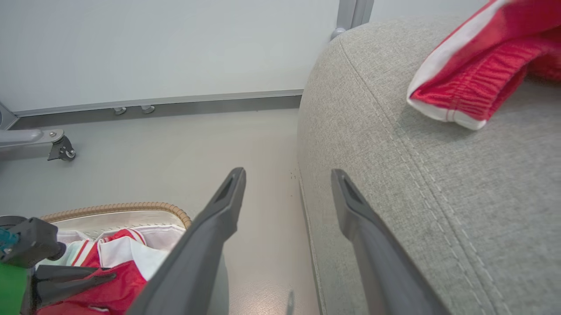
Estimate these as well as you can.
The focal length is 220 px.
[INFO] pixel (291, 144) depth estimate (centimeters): 57.6
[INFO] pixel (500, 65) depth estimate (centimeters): 9.7
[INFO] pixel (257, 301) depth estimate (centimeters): 35.4
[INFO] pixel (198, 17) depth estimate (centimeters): 46.0
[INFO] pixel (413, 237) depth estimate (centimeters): 11.7
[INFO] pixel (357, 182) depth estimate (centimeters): 16.0
